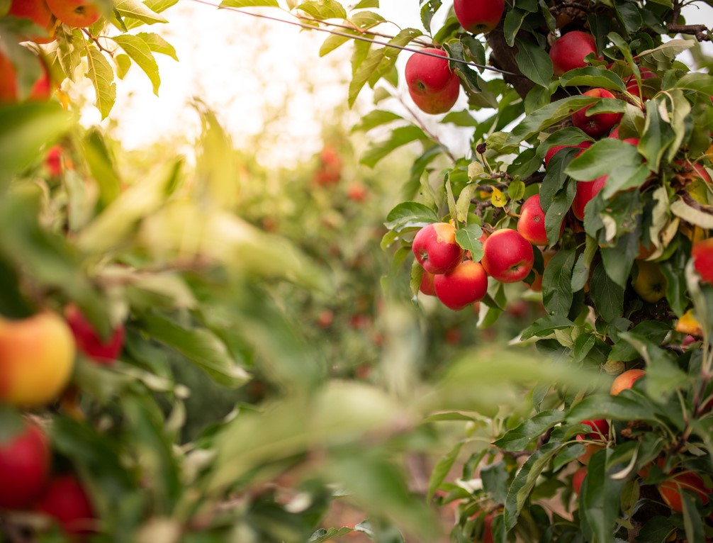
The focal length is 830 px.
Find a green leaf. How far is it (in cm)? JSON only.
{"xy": [197, 348], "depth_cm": 61.9}
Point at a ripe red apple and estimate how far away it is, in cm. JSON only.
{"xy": [431, 82], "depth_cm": 97.6}
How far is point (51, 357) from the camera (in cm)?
50.4
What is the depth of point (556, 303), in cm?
87.5
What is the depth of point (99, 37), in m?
0.86
